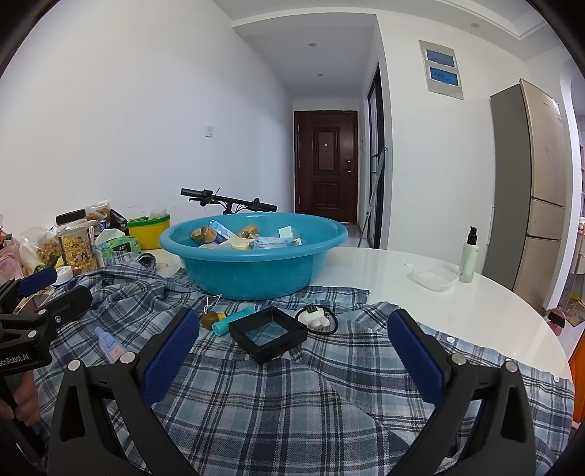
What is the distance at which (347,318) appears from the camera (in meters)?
0.273

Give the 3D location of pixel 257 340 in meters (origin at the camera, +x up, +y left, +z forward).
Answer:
(-0.114, 0.041, 0.250)

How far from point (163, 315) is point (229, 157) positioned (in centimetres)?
169.0

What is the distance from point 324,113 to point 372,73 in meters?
1.874

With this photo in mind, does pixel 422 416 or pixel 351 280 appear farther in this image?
pixel 351 280

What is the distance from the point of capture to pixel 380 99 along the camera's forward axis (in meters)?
2.053

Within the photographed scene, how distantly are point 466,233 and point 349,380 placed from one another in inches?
70.48

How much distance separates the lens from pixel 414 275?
423 mm

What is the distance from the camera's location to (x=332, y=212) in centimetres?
429.3

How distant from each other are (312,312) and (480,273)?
6.493 feet

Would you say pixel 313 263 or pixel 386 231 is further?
pixel 386 231

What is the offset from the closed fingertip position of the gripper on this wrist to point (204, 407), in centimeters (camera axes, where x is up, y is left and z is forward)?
(-11.1, 8.0, 2.5)

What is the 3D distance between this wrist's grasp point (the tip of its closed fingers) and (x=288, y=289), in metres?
0.213

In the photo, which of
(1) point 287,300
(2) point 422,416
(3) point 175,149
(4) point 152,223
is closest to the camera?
(2) point 422,416

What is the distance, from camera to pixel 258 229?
568 mm

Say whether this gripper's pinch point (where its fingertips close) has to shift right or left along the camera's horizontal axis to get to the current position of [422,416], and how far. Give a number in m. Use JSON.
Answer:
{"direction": "right", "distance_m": 0.116}

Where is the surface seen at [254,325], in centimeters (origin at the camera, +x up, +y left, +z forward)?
(-10.3, 4.8, 27.2)

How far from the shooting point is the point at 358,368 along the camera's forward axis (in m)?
0.206

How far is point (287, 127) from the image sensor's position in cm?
345.0

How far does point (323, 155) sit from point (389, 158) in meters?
2.711

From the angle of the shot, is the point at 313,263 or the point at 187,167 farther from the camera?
the point at 187,167

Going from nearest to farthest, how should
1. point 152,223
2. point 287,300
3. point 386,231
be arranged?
point 287,300, point 152,223, point 386,231

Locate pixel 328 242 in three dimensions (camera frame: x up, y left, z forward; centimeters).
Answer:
(0.4, -5.1, 31.1)

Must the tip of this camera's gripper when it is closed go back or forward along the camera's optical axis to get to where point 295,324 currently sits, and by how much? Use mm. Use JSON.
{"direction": "forward", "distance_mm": 125}

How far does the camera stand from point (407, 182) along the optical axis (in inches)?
55.06

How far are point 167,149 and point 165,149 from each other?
1.5 cm

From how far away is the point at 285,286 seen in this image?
0.332m
